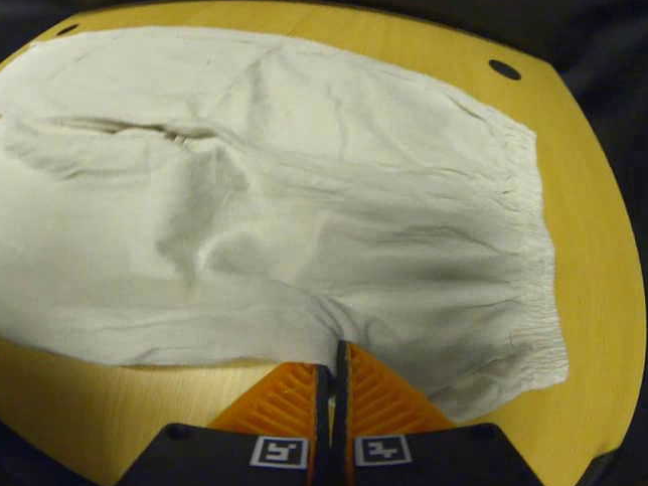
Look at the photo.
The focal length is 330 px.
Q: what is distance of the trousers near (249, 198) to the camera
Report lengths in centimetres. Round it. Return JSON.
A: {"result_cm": 21}
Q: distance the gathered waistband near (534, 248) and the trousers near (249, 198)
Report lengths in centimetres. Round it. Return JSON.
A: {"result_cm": 22}
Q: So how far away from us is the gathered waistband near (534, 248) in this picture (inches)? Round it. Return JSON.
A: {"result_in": 8}
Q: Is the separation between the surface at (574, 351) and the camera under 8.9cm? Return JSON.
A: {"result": false}
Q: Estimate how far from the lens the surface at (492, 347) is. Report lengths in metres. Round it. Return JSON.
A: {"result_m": 0.17}
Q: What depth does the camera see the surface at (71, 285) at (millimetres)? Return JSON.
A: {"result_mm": 166}
